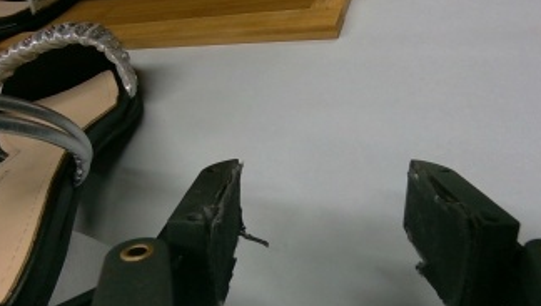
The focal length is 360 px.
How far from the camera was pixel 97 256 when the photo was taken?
0.109 m

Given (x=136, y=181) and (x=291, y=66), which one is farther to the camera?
(x=291, y=66)

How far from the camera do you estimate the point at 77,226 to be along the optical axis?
0.173 metres

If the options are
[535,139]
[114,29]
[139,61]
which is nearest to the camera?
[535,139]

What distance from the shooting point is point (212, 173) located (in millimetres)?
94

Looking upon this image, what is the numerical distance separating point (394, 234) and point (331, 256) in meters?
0.024

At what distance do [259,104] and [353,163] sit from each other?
0.216 ft

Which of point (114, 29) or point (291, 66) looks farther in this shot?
point (114, 29)

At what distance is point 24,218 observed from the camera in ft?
0.369

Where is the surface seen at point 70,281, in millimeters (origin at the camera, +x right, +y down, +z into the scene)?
(-61, 39, 113)

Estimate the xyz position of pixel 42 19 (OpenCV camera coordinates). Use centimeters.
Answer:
(-20.6, -12.1, 34.4)

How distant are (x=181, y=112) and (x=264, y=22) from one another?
0.078 meters

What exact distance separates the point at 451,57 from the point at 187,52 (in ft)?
0.542

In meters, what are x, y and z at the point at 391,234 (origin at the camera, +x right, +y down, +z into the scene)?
(0.043, 0.029, 0.125)

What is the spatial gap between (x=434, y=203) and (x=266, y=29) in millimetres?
173

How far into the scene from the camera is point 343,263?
0.405 feet

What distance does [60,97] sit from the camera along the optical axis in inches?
8.94

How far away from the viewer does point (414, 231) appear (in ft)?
0.300

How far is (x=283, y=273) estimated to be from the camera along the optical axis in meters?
0.128

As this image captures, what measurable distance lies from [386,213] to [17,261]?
0.376ft

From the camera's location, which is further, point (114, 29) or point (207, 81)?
point (114, 29)

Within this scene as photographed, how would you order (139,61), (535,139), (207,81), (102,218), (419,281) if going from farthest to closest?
1. (139,61)
2. (207,81)
3. (102,218)
4. (535,139)
5. (419,281)

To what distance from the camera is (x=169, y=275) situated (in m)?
0.061
